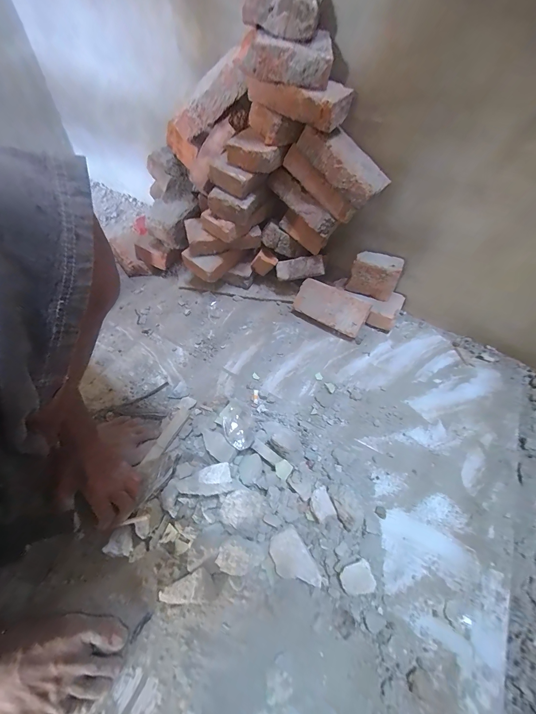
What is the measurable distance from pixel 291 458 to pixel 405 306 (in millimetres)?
531

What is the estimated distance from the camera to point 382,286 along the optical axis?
670 millimetres

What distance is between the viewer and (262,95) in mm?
505

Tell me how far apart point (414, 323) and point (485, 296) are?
152 mm

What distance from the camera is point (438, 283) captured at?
664mm

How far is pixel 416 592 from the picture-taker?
0.420 meters

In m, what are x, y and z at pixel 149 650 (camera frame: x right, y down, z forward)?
(-0.153, 0.381, 0.375)

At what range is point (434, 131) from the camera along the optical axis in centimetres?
48.4

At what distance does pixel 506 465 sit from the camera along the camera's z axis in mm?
527

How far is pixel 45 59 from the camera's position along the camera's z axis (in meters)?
0.814

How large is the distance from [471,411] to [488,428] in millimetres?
41

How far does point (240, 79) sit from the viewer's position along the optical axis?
0.517 m

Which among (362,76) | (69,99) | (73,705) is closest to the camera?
(73,705)

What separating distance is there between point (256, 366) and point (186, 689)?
0.485 meters

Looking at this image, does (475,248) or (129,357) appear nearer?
(475,248)

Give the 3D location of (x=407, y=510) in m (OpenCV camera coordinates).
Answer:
(0.233, 0.256, 0.483)

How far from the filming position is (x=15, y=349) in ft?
0.718

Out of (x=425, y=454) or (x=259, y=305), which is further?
(x=259, y=305)

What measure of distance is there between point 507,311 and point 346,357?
36.2 centimetres

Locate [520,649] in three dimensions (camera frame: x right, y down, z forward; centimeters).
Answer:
(39.4, 45.7, 45.3)

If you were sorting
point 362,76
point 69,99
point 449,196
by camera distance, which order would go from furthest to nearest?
point 69,99 > point 362,76 > point 449,196

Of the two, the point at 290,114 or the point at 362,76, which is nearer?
the point at 290,114

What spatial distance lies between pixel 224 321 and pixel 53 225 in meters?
0.526
